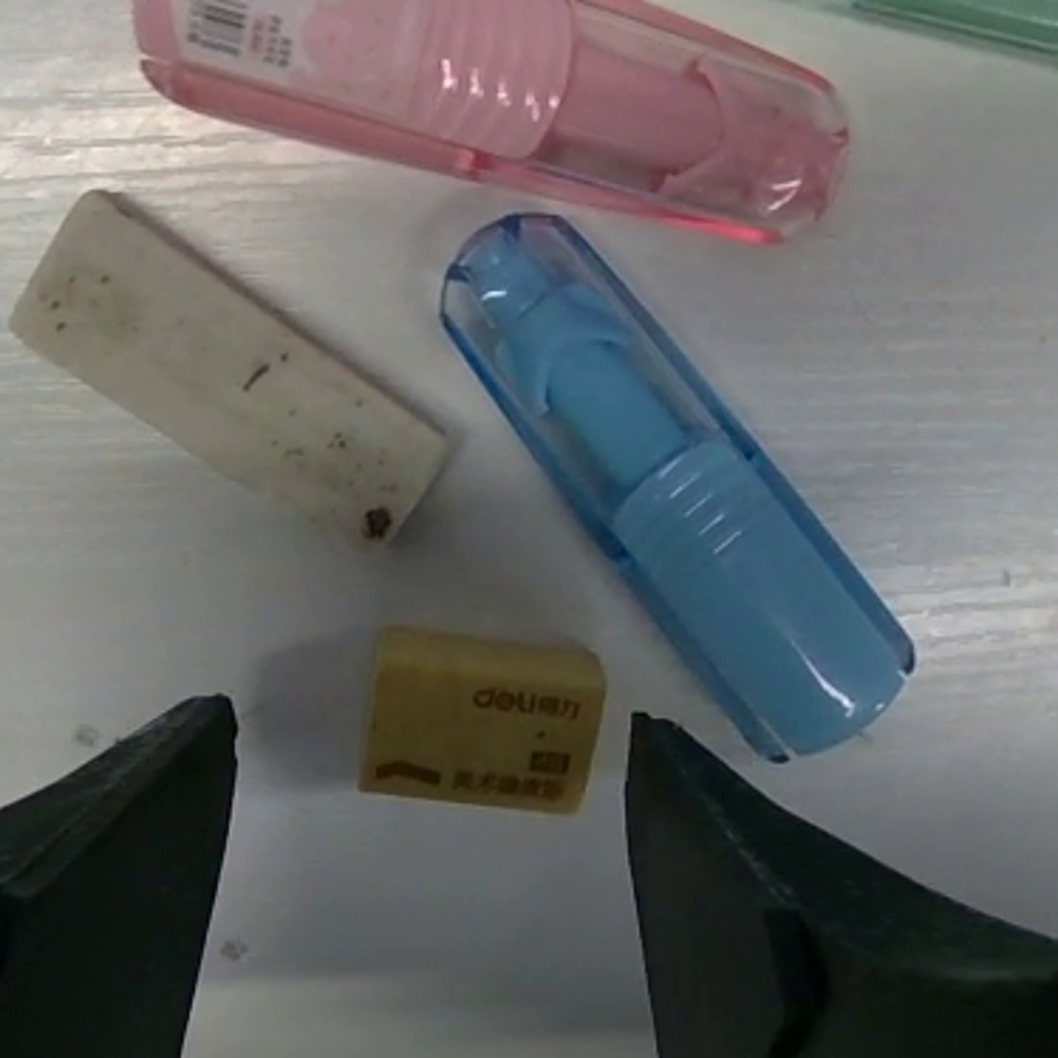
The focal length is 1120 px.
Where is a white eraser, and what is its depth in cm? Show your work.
Location: (230, 366)
Edges: (47, 252), (421, 501)
Size in pixels = sqrt((421 - 47)^2 + (501 - 252)^2) = 449 px
Physical size ≈ 5.4 cm
Depth = focal length * physical size / size in pixels = 1120 * 5.4 / 449 = 13.5 cm
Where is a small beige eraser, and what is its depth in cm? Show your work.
Location: (482, 722)
Edges: (365, 707), (598, 733)
Size in pixels = sqrt((598 - 365)^2 + (733 - 707)^2) = 234 px
Physical size ≈ 3.2 cm
Depth = focal length * physical size / size in pixels = 1120 * 3.2 / 234 = 15.3 cm
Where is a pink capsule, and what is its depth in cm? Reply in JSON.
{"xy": [496, 69], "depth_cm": 12.5}
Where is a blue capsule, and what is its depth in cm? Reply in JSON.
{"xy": [674, 482], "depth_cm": 14.2}
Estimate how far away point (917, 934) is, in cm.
7.4
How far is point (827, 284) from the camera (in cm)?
14.7
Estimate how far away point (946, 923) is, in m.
0.078
